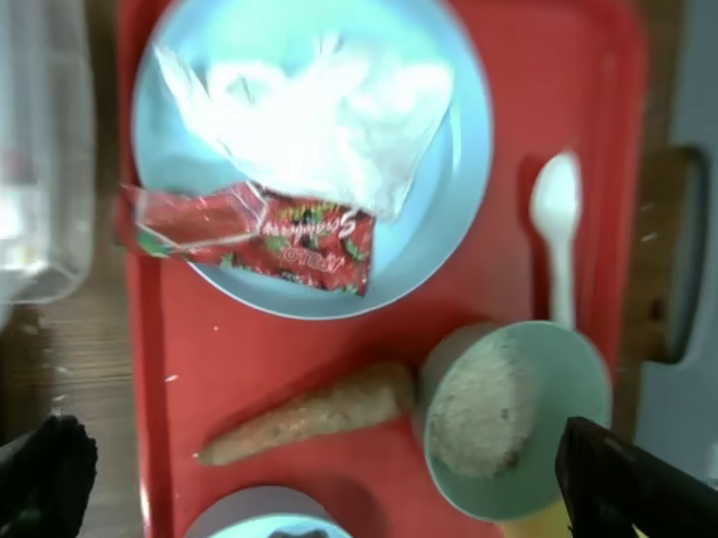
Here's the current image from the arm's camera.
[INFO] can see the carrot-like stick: Y
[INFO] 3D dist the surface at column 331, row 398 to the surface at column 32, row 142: 0.19 m
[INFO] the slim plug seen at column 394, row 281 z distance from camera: not in this picture
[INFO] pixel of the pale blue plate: column 445, row 195
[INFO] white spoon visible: Y
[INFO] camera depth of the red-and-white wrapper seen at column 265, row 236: 0.24 m
